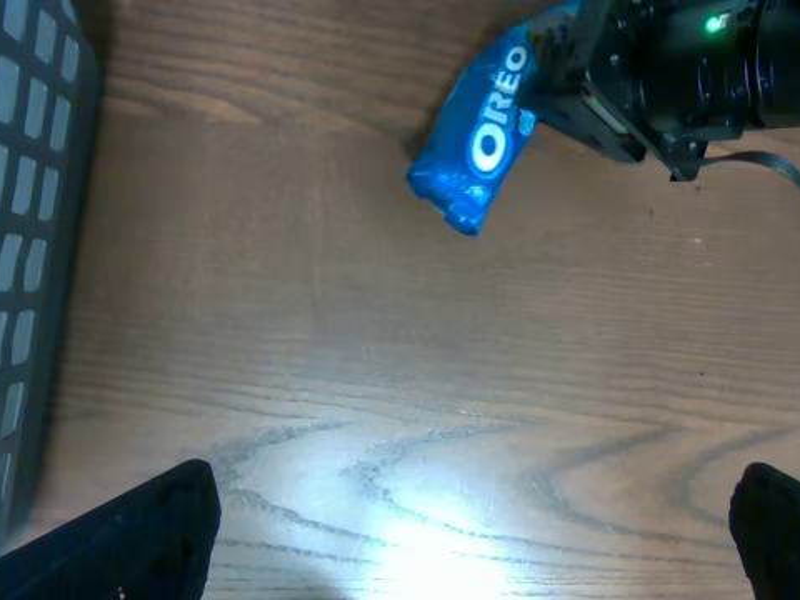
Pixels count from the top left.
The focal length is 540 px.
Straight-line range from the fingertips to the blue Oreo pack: 24.8cm.
